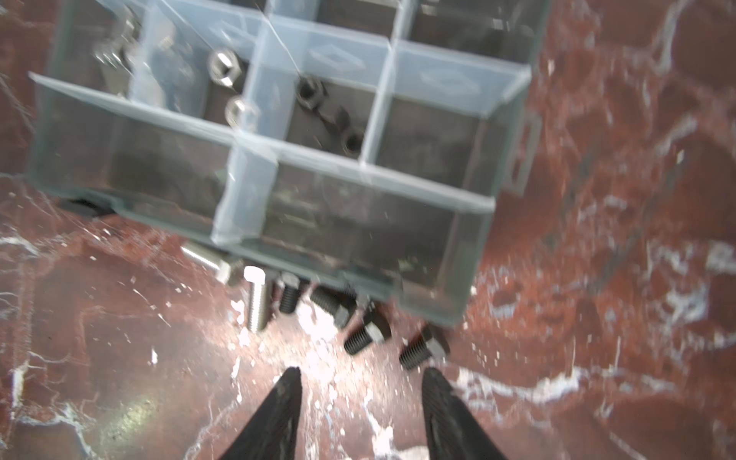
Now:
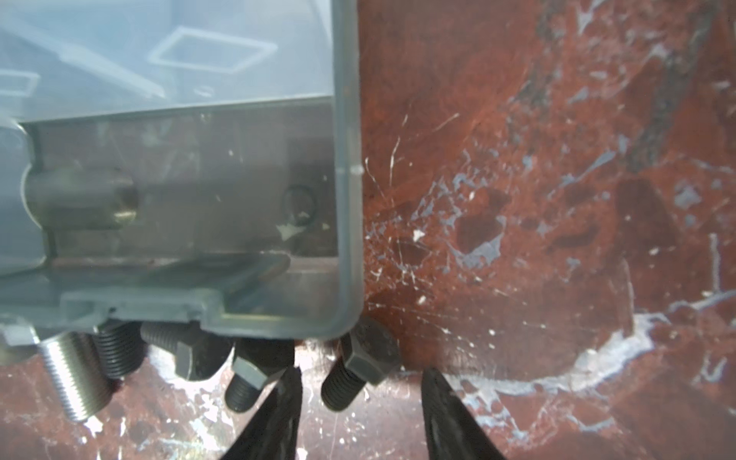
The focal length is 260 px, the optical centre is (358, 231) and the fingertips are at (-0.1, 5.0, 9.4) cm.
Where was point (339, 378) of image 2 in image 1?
[416, 351]
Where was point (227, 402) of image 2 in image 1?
[346, 347]
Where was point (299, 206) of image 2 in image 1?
[415, 255]
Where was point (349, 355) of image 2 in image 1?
[429, 339]
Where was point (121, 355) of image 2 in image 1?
[290, 304]
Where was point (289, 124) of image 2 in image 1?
[423, 213]
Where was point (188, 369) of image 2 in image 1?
[342, 322]
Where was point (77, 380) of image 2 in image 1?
[260, 307]
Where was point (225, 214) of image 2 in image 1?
[372, 245]
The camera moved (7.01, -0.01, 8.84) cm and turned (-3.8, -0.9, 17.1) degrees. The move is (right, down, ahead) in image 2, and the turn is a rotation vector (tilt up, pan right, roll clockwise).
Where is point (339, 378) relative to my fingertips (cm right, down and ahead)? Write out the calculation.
Match in image 1: (416, 351)
Lens distortion: small
Without the rotation = (416, 351) rotated by (3.8, 0.9, -17.1) degrees = (448, 309)
Disparity in x = 448 - 339 = 109 px
Pixels from centre = 448 - 358 = 90 px
Depth = (focal length * move right - pixels from centre * move ahead) / disparity = (260 * 7.01 - 90 * 8.84) / 109 = (1822.6 - 795.6) / 109 = 1027 / 109 = 9.4 cm
Right of the camera ≈ -0.7 cm
Down from the camera ≈ 5.0 cm
From the fingertips = (right, down, depth) - fingertips = (-0.7, 5.0, 9.4) - (-0.1, 5.0, 9.4) = (-0.6, 0.0, 0.0) cm
Would closing now pinch that exact spot? yes
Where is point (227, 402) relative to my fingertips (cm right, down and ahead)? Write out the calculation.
Match in image 1: (346, 347)
Lens distortion: small
Without the rotation = (346, 347) rotated by (3.8, 0.9, -17.1) degrees = (382, 325)
Disparity in x = 382 - 227 = 155 px
Pixels from centre = 382 - 358 = 24 px
Depth = (focal length * move right - pixels from centre * move ahead) / disparity = (260 * 7.01 - 24 * 8.84) / 155 = (1822.6 - 212.16) / 155 = 1610.44 / 155 = 10.4 cm
Right of the camera ≈ -5.2 cm
Down from the camera ≈ 6.4 cm
From the fingertips = (right, down, depth) - fingertips = (-5.2, 6.4, 10.4) - (-0.1, 5.0, 9.4) = (-5.1, 1.4, 1.0) cm
Would closing now pinch that exact spot? no
